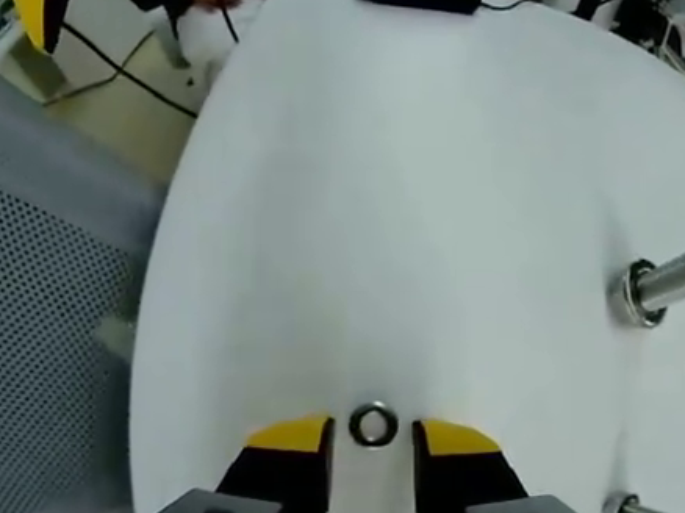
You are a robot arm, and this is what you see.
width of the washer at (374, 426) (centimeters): 2
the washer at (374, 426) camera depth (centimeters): 12
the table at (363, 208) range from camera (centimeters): 15
